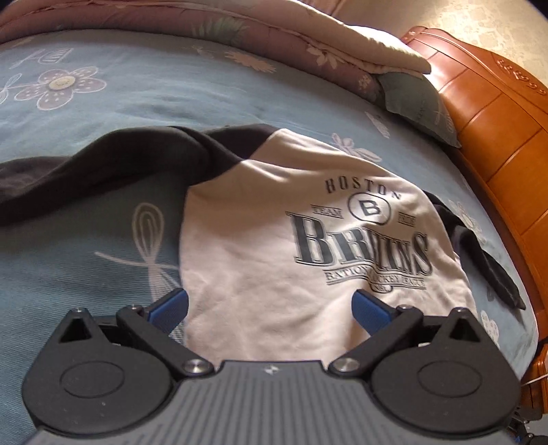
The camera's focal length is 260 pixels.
Is point (133,339) less than 5.1 centimeters away from where the picture was taken? Return JSON.
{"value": false}
Give me the difference in range between point (348,103) and point (128,348), the first being farther. Report lengths in centimetres. Return JSON.
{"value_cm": 59.9}
Please verify whether the lens is less than 30 centimeters from point (195,342). Return JSON.
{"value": true}
